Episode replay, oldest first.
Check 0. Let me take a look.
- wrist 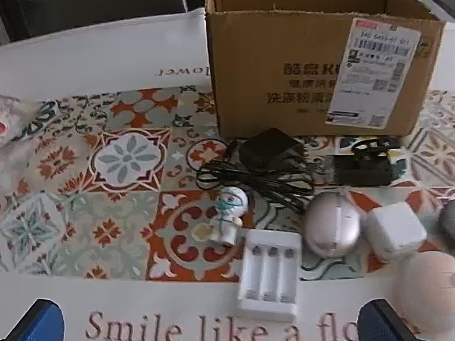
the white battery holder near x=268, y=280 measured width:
48 mm.
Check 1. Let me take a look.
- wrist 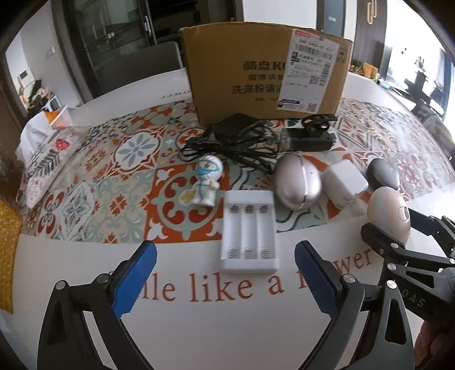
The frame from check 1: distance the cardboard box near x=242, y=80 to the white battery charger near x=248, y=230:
183 mm.
